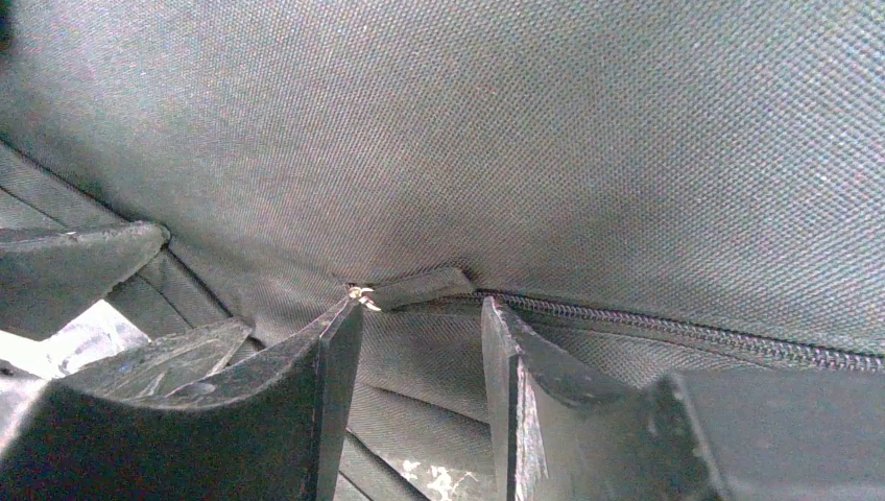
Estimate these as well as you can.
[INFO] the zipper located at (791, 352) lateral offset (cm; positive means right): 9.7
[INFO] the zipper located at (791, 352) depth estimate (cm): 11.4
